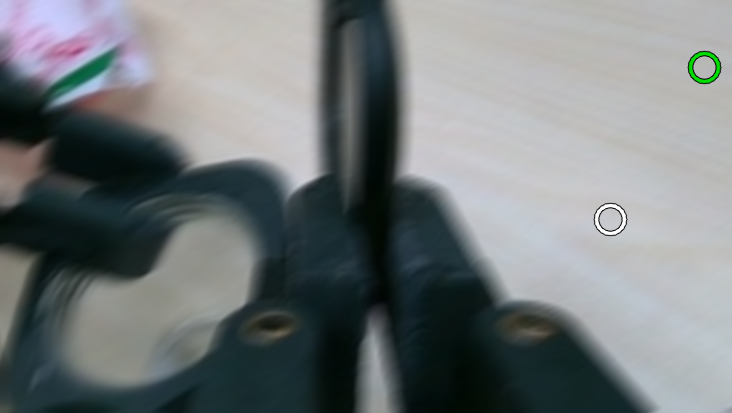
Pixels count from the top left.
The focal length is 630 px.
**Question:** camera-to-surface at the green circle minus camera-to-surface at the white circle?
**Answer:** The surface at the green circle sits deeper in the scene than the surface at the white circle, by 1.6 inches.

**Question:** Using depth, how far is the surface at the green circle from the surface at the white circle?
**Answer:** The surface at the white circle lies at a distance from the surface at the green circle of about 3.8 inches.

